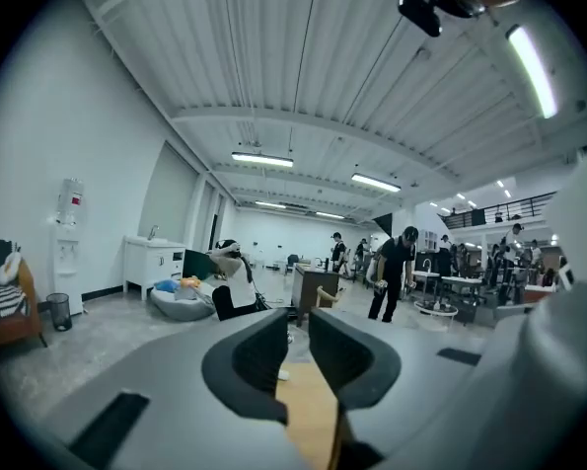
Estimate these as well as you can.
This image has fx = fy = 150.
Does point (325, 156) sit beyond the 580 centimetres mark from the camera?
No.
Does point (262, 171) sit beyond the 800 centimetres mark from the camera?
No.
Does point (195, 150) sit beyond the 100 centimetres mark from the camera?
Yes.
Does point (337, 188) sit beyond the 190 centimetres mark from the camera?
Yes.
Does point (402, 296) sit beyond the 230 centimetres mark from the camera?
Yes.
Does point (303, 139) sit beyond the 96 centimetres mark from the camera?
Yes.
